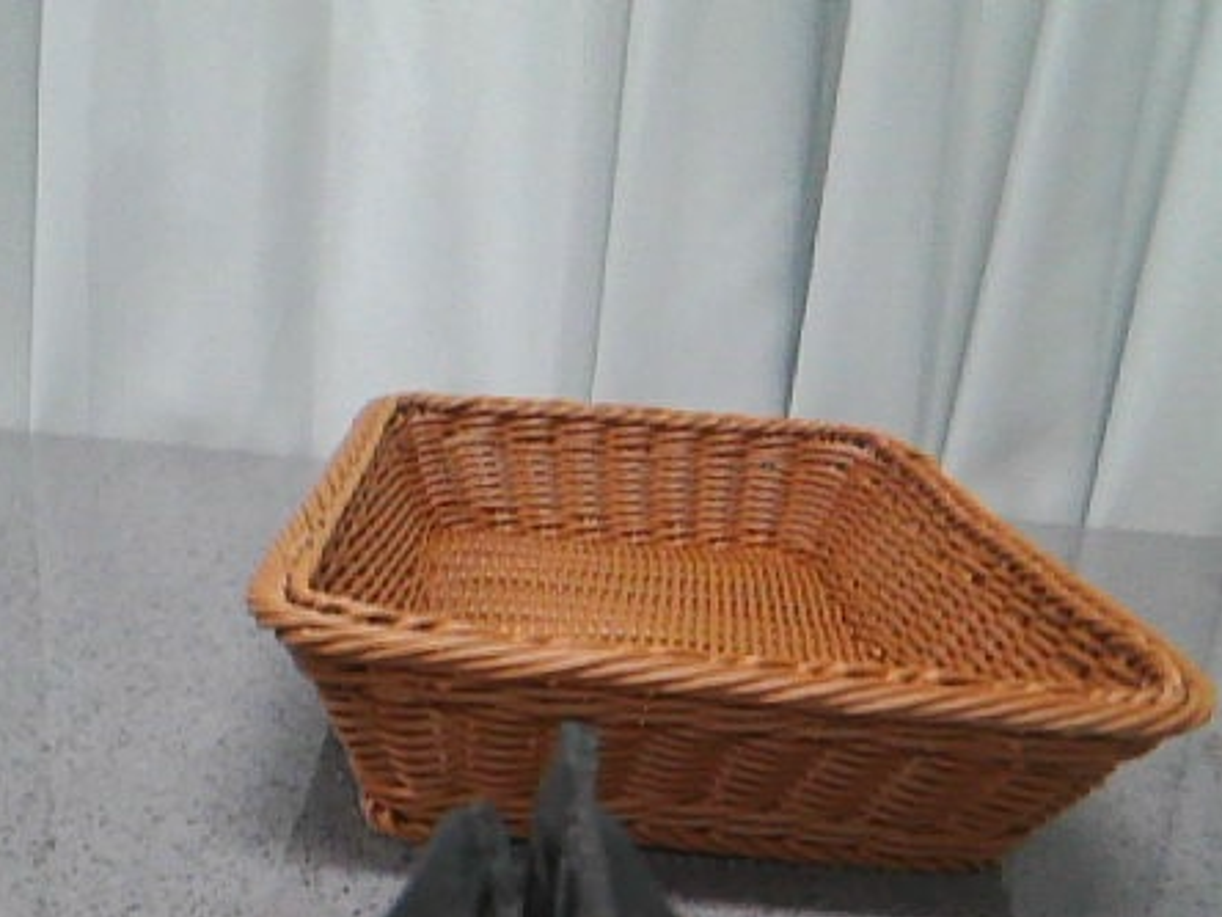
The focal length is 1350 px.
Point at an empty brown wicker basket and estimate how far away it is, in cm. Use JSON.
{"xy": [719, 722], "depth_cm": 31.9}
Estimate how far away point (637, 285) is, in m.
0.76
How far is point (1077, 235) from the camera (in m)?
0.77
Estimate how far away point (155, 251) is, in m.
0.75
